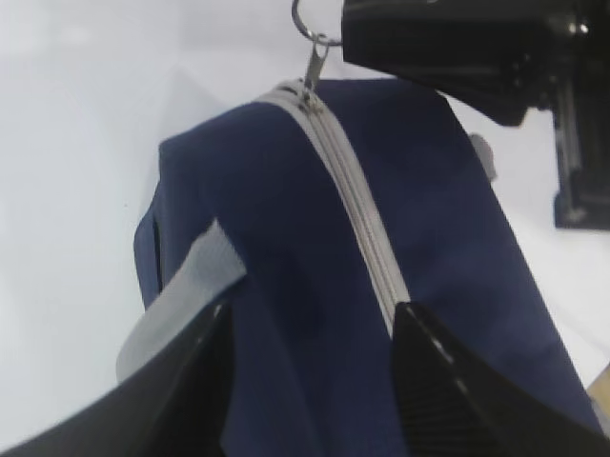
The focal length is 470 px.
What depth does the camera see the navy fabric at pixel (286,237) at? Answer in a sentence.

Looking through the camera, the navy fabric at pixel (286,237) is about 0.142 m away.

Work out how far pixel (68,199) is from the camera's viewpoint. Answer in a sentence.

The camera sees pixel (68,199) at a depth of 0.336 m.

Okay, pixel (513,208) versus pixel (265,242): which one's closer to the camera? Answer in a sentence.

Of pixel (513,208) and pixel (265,242), nearest the camera position is pixel (265,242).

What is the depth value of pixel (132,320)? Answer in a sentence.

The picture puts pixel (132,320) at a depth of 0.332 m.

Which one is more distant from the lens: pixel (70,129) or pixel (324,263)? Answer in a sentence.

Of pixel (70,129) and pixel (324,263), the camera is farther from pixel (70,129).

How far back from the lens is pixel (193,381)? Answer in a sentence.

As far as I can tell, pixel (193,381) is 0.083 m from the camera.

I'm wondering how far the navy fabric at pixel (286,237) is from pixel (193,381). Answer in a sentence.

Pixel (193,381) and the navy fabric at pixel (286,237) sit about 0.064 m from each other.

